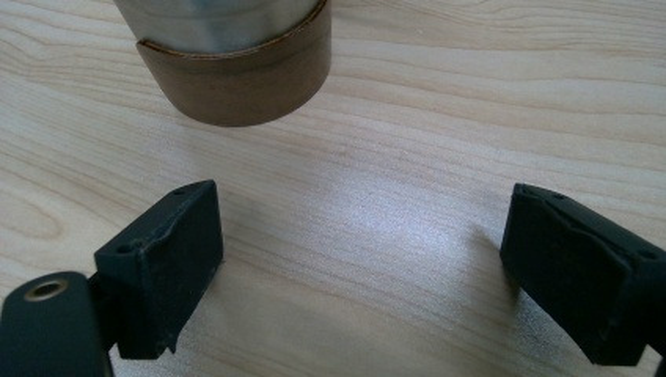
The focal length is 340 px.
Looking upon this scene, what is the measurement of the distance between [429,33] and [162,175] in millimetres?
119

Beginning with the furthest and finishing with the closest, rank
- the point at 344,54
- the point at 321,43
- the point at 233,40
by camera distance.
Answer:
the point at 344,54 > the point at 321,43 > the point at 233,40

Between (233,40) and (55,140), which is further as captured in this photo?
(55,140)

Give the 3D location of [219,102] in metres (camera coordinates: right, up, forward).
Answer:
(-0.037, 0.028, 0.111)

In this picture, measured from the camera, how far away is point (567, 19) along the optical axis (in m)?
0.148

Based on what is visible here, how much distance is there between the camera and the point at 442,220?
0.348ft

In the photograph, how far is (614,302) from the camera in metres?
0.059

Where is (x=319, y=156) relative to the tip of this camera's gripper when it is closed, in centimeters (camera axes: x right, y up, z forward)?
(-1.3, 2.0, 0.4)

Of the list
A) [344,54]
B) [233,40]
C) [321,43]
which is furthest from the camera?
[344,54]

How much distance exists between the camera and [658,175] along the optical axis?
4.48 inches

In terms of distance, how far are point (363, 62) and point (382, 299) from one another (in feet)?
0.299

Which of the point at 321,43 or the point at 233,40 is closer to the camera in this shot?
the point at 233,40

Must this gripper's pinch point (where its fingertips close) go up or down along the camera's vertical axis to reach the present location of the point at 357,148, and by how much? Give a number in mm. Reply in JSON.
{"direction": "up", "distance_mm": 22}

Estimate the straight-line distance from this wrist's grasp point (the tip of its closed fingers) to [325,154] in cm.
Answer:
2.3

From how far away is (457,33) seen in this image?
14.3 centimetres

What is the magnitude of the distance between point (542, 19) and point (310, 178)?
0.127 metres

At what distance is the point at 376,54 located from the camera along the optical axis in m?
0.138

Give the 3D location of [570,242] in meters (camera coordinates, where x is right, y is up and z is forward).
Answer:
(0.048, -0.011, 0.067)

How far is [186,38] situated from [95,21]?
92mm

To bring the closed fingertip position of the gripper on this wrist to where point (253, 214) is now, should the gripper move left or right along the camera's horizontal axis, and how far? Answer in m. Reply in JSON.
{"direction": "left", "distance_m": 0.034}

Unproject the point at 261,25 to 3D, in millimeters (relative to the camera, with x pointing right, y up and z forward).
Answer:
(-19, 44, 92)

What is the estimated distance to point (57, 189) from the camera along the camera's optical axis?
0.112m

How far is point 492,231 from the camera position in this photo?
105 mm

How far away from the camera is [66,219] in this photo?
0.351 ft

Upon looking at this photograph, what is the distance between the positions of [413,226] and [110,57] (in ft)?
0.449

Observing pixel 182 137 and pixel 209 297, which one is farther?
pixel 182 137

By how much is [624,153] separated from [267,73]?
0.124 m
